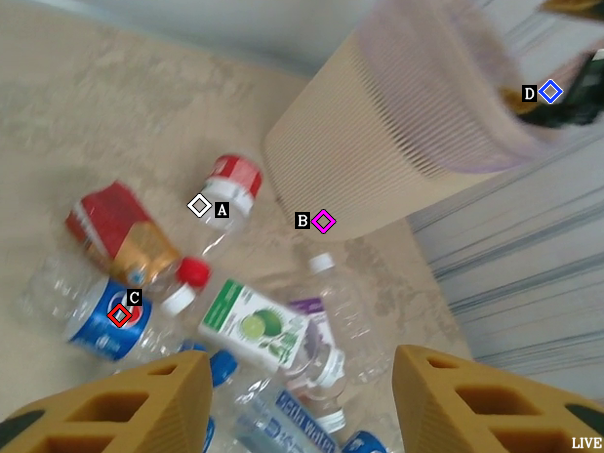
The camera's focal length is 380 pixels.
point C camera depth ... 287 millimeters
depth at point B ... 523 millimeters
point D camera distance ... 648 millimeters
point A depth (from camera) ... 416 millimeters
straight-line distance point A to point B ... 178 millimeters
